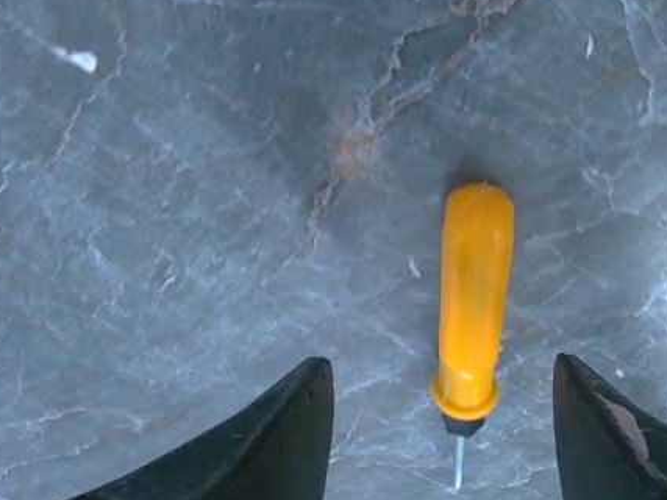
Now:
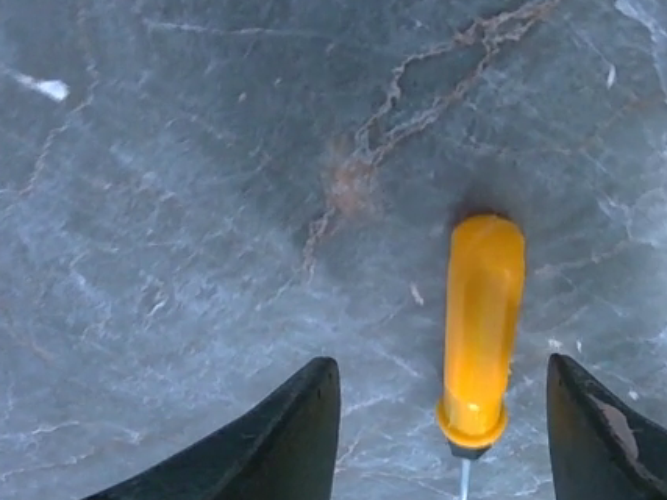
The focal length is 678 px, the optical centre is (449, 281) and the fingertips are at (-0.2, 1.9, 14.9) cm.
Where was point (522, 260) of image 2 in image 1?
[512, 230]
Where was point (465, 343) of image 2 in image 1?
[459, 314]
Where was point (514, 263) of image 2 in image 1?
[504, 231]
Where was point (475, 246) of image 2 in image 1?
[467, 213]
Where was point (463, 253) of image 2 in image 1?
[456, 223]
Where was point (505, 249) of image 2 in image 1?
[494, 217]
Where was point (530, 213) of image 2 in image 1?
[518, 182]
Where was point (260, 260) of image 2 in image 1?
[267, 232]
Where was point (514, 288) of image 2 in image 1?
[504, 257]
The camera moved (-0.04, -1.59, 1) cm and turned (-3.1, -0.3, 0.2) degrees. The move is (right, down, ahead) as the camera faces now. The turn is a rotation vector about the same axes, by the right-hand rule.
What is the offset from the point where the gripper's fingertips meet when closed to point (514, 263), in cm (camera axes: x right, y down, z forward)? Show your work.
Match in image 1: (504, 231)
Lens distortion: small
Corrected for the turn = (504, 231) rotated by (3.1, 0.3, -0.2) degrees = (508, 194)
Shift in y = 194 − 263 = -69 px
Pixels from centre = 194 − 281 = -87 px
Depth = (focal length × move down − pixels from centre × move ahead) / shift = (678 × (-1.59) − (-87) × 1) / (-69) = (-1078.02 − (-87)) / (-69) = -991.02 / (-69) = 14.4 cm
Right of the camera = (x − centre x) × depth / focal length = (514 − 449) × 14.4 / 678 = 1.4 cm
Down from the camera = (y − centre y) × depth / focal length = (263 − 281) × 14.4 / 678 = -0.4 cm
From the fingertips = (right, down, depth) − fingertips = (1.4, -0.4, 14.4) − (-0.2, 1.9, 14.9) = (1.6, -2.3, -0.5) cm
Between the fingers? no
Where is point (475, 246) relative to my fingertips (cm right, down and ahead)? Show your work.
Match in image 1: (467, 213)
Lens distortion: small
Corrected for the turn = (467, 213) rotated by (3.1, 0.3, -0.2) degrees = (470, 176)
Shift in y = 176 − 246 = -70 px
Pixels from centre = 176 − 281 = -105 px
Depth = (focal length × move down − pixels from centre × move ahead) / shift = (678 × (-1.59) − (-105) × 1) / (-70) = (-1078.02 − (-105)) / (-70) = -973.02 / (-70) = 13.9 cm
Right of the camera = (x − centre x) × depth / focal length = (475 − 449) × 13.9 / 678 = 0.5 cm
Down from the camera = (y − centre y) × depth / focal length = (246 − 281) × 13.9 / 678 = -0.7 cm
From the fingertips = (right, down, depth) − fingertips = (0.5, -0.7, 13.9) − (-0.2, 1.9, 14.9) = (0.7, -2.6, -1.0) cm
Between the fingers? no
